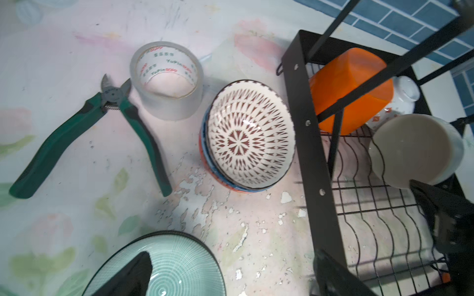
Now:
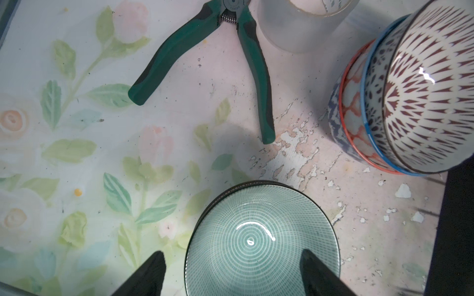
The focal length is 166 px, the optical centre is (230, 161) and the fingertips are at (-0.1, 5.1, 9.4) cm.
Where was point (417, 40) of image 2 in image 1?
[239, 105]
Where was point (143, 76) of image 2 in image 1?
[26, 172]
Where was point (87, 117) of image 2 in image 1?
out of view
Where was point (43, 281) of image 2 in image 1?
out of view
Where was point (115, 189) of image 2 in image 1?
out of view
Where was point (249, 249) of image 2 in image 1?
out of view
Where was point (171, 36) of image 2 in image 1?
[56, 131]
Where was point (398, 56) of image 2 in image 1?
[233, 115]
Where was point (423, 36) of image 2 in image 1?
[240, 102]
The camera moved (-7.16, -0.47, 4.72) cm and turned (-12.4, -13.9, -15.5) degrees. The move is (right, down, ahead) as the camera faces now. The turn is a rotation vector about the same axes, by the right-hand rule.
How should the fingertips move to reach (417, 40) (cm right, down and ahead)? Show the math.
Match in image 1: (239, 105)
Lens distortion: small
With the camera's turn undone = (239, 105) rotated by (12.4, 13.9, 15.5) degrees = (307, 68)
Disparity in x = 307 - 417 = -110 px
Pixels from centre = 307 - 230 = 77 px
Depth = (focal length * move right - pixels from centre * move ahead) / disparity = (166 * (-7.16) - 77 * 4.72) / (-110) = (-1188.56 - 363.44) / (-110) = -1552 / (-110) = 14.1 cm
Right of the camera ≈ 15.8 cm
Down from the camera ≈ -9.6 cm
Offset = (right, down, depth) - fingertips = (15.8, -9.6, 14.1) - (-0.1, 5.1, 9.4) = (15.9, -14.7, 4.7) cm
Would the fingertips close on that exact spot? no
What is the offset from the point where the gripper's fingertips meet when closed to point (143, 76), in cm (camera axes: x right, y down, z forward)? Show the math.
Match in image 1: (26, 172)
Lens distortion: small
With the camera's turn undone = (26, 172) rotated by (12.4, 13.9, 15.5) degrees = (107, 97)
Disparity in x = 107 - 143 = -36 px
Pixels from centre = 107 - 230 = -123 px
Depth = (focal length * move right - pixels from centre * move ahead) / disparity = (166 * (-7.16) - (-123) * 4.72) / (-36) = (-1188.56 - (-580.56)) / (-36) = -608 / (-36) = 16.9 cm
Right of the camera ≈ -8.8 cm
Down from the camera ≈ -8.1 cm
Offset = (right, down, depth) - fingertips = (-8.8, -8.1, 16.9) - (-0.1, 5.1, 9.4) = (-8.7, -13.2, 7.5) cm
Would the fingertips close on that exact spot? no
